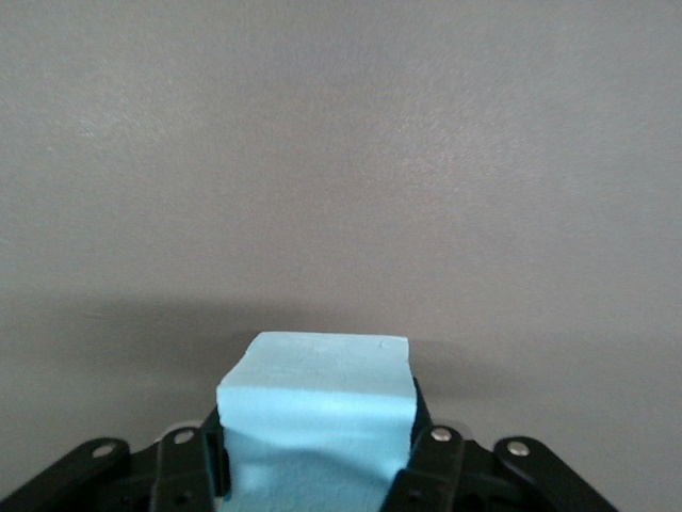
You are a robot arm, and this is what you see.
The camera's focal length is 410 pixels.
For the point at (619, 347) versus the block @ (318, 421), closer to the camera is the block @ (318, 421).
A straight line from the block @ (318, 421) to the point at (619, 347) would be 17.5 centimetres long.
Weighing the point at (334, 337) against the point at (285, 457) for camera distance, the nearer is the point at (285, 457).
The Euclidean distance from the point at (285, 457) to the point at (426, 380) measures 10.6 centimetres.
